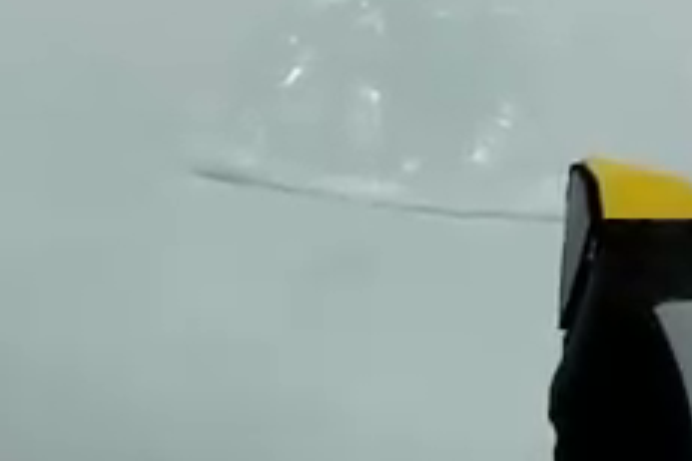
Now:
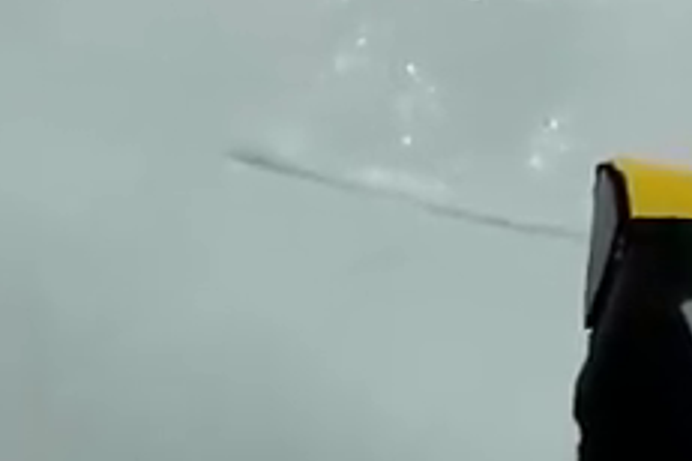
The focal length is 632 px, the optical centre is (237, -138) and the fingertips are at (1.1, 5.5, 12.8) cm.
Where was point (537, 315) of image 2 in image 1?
[500, 301]
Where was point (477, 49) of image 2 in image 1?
[414, 64]
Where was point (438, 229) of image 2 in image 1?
[396, 226]
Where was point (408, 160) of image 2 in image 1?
[359, 166]
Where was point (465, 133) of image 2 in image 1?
[412, 139]
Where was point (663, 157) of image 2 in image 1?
[636, 158]
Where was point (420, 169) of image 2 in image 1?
[372, 173]
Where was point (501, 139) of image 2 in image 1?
[448, 142]
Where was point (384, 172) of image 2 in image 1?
[336, 178]
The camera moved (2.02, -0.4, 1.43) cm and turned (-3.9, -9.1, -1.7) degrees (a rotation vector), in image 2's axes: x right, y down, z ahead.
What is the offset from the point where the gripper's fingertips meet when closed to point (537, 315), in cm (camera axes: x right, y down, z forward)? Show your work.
Match in image 1: (500, 301)
Lens distortion: too large to triangulate
Depth by eye ~ 15.9 cm
Right of the camera ~ 10.5 cm
Down from the camera ~ 15.8 cm
Offset = (right, down, depth) - fingertips = (10.5, 15.8, 15.9) - (1.1, 5.5, 12.8) = (9.4, 10.3, 3.1) cm
Would closing now pinch that exact spot? no
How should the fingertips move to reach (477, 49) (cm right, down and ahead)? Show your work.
Match in image 1: (414, 64)
Lens distortion: too large to triangulate
Depth by eye ~ 30.5 cm
Right of the camera ~ 12.6 cm
Down from the camera ~ 9.8 cm
Offset = (right, down, depth) - fingertips = (12.6, 9.8, 30.5) - (1.1, 5.5, 12.8) = (11.5, 4.3, 17.7) cm
Would closing now pinch that exact spot? no
